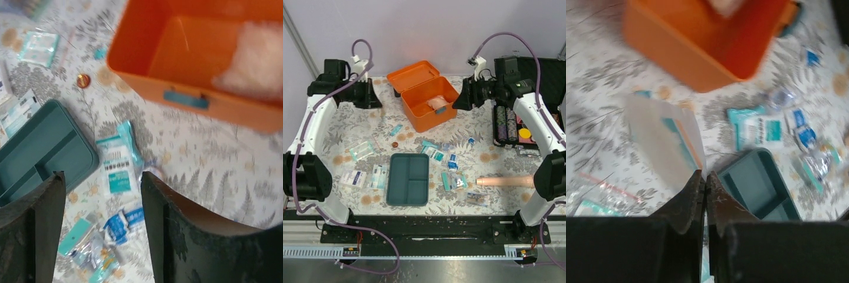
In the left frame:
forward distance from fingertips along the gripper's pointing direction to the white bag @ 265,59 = 20.2 centimeters
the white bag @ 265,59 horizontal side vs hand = Right
